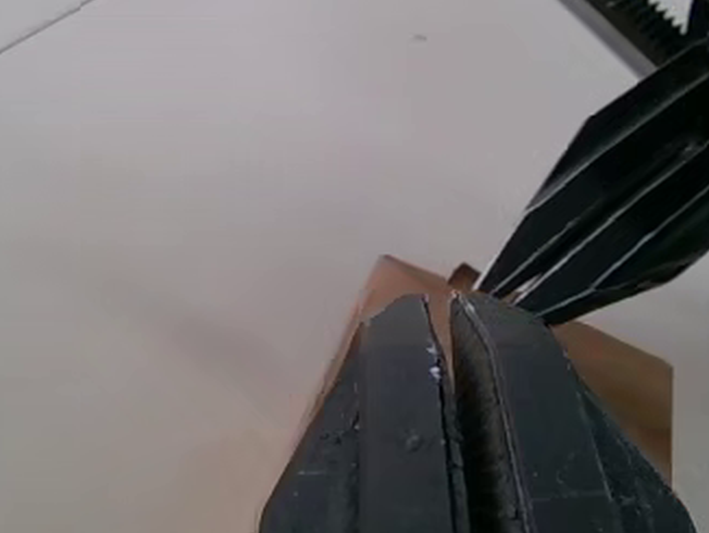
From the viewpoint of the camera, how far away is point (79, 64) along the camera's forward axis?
0.336 meters

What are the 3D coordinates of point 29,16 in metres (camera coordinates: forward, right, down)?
(0.352, -0.134, -0.103)

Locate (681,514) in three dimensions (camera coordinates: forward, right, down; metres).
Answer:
(0.065, 0.025, 0.019)

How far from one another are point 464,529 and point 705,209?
97mm

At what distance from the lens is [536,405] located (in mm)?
69

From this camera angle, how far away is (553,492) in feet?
0.203

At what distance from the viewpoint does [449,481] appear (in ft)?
0.210

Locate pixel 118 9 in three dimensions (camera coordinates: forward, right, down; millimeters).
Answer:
(371, -102, -111)

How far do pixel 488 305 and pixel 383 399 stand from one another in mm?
17

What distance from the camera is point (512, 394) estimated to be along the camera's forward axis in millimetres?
70

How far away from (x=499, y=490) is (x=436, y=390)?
0.012 m

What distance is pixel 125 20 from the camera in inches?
14.44

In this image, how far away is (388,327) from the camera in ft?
0.275

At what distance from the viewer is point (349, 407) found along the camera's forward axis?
7.5 centimetres

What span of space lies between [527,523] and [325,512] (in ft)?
0.048

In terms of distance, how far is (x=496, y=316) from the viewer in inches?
3.18
